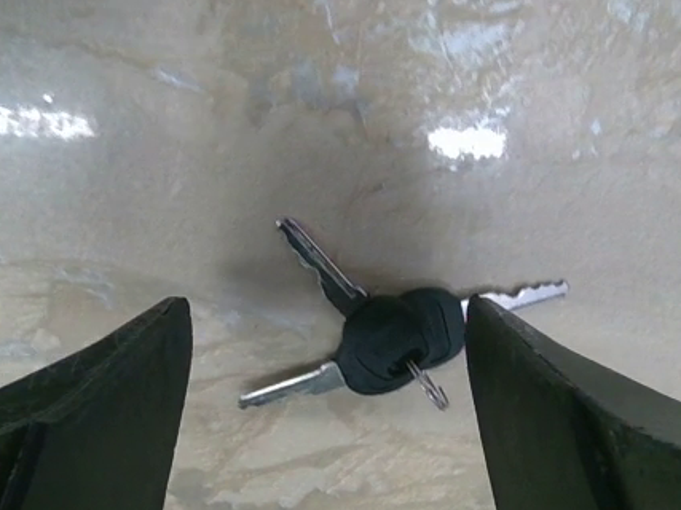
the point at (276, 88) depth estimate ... 14 centimetres
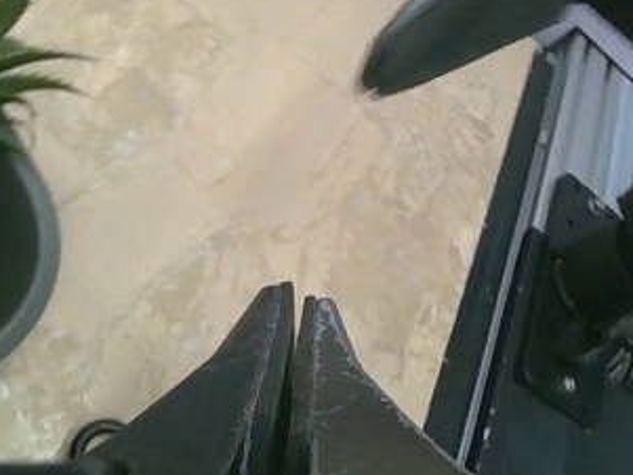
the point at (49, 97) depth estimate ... 42 centimetres
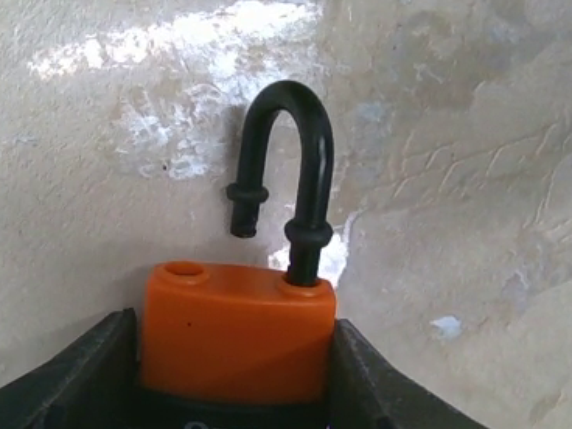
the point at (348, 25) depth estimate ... 16 centimetres
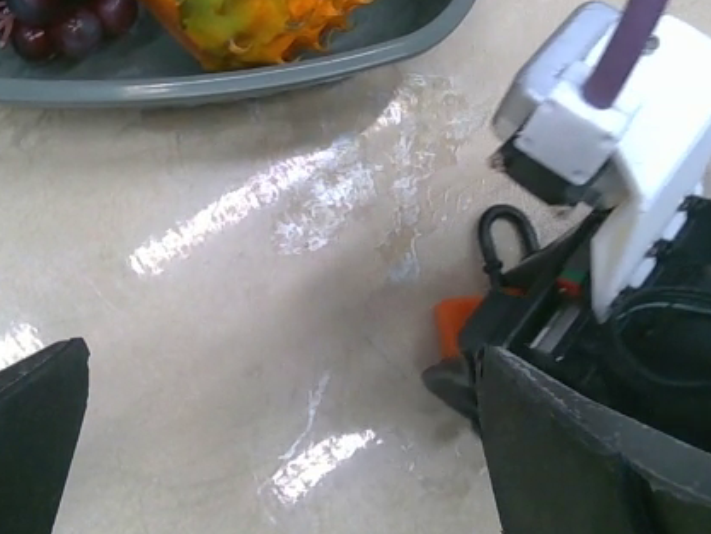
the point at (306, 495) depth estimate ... 30 centimetres
